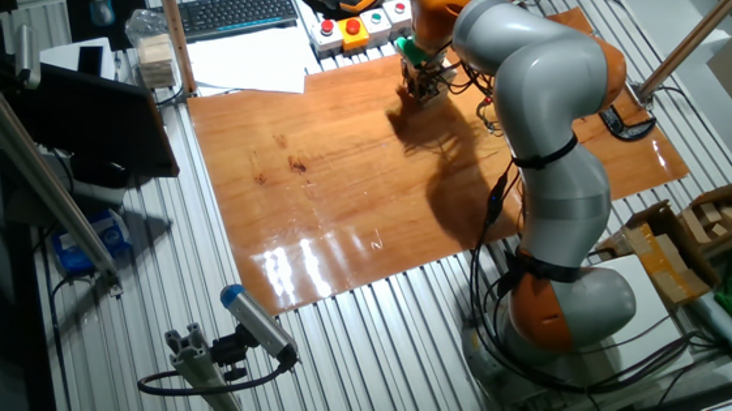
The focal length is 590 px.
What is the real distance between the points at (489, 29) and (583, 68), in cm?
20.5
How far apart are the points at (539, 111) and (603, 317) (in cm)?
35.9
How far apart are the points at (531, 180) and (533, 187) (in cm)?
1.1
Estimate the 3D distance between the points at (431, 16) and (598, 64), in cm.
40.9
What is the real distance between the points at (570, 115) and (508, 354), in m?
0.51
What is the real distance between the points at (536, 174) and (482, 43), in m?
0.26
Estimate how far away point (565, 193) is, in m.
0.93
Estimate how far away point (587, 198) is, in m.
0.93
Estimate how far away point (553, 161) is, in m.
0.92
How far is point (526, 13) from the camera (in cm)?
103.5
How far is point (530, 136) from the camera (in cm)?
91.2
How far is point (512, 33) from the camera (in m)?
1.02
